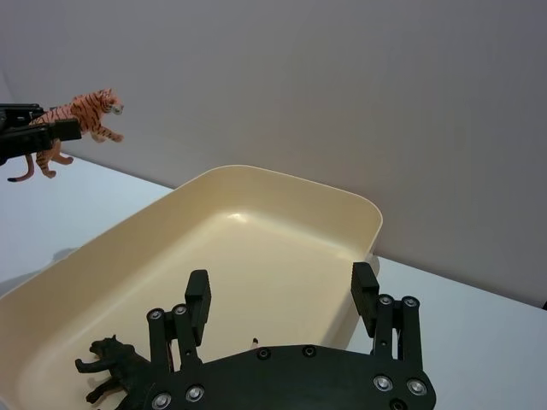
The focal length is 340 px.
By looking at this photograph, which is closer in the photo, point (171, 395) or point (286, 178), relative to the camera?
point (171, 395)

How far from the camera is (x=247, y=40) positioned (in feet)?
1.279

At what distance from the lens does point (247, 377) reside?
109 millimetres

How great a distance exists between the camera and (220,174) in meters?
0.475

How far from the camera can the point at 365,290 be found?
0.160 meters

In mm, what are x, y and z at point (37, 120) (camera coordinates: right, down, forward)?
(-228, -82, 318)

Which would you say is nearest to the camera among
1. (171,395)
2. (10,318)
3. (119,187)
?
(171,395)

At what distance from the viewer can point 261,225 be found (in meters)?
0.490

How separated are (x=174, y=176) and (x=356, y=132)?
0.324 metres

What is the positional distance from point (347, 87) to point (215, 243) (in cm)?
25.8

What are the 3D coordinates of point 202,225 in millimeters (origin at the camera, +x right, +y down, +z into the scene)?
(-103, 28, 479)

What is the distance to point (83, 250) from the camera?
0.336 metres

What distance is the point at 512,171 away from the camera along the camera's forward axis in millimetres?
329

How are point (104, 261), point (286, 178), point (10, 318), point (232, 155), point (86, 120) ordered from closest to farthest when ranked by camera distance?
point (10, 318) < point (86, 120) < point (104, 261) < point (286, 178) < point (232, 155)

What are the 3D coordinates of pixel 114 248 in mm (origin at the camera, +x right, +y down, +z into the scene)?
(-176, 48, 366)

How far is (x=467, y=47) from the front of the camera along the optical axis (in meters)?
0.297

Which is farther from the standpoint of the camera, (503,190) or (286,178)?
(286,178)

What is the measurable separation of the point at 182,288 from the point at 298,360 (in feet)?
0.990

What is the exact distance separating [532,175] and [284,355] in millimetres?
331

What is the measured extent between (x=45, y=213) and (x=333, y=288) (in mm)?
455

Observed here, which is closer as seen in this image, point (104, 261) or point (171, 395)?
point (171, 395)

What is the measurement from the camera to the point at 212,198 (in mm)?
483

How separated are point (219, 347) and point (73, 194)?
40.5 centimetres
